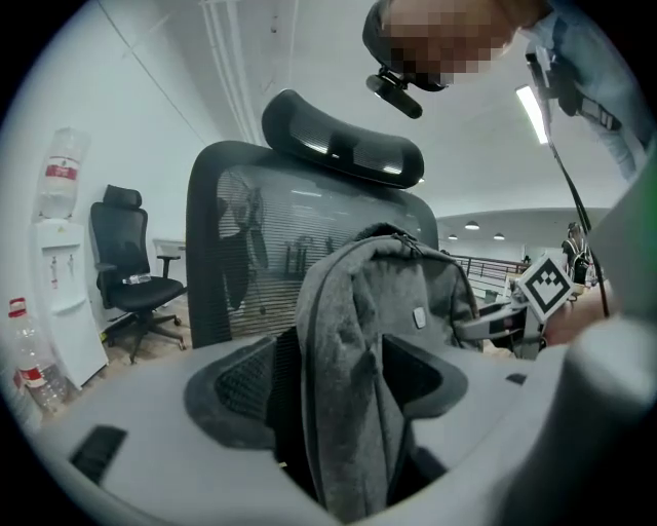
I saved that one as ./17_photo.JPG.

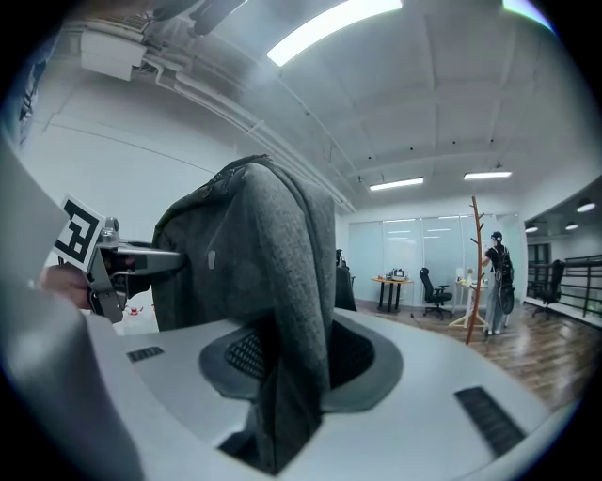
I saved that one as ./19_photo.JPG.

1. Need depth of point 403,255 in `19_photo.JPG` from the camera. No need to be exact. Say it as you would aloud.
three hundred fifteen centimetres
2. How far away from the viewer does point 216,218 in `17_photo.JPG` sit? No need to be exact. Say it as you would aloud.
seventeen centimetres
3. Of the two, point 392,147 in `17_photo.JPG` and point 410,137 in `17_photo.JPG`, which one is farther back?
point 410,137 in `17_photo.JPG`
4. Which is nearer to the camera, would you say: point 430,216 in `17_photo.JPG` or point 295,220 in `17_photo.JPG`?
point 295,220 in `17_photo.JPG`
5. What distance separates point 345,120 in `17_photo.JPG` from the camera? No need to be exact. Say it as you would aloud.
two hundred sixty-three centimetres
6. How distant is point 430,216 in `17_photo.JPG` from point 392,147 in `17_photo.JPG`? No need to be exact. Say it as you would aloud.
twenty centimetres
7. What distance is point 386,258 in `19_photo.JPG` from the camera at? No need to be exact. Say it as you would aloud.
three hundred forty-one centimetres
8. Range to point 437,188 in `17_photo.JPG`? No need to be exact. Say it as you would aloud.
three hundred eighty-seven centimetres
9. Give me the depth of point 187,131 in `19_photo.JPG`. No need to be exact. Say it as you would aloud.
one hundred twenty-two centimetres
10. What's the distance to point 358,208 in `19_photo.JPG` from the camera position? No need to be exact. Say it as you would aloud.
four hundred thirteen centimetres
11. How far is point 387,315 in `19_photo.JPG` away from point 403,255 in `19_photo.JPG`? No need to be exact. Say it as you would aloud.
one hundred sixty centimetres
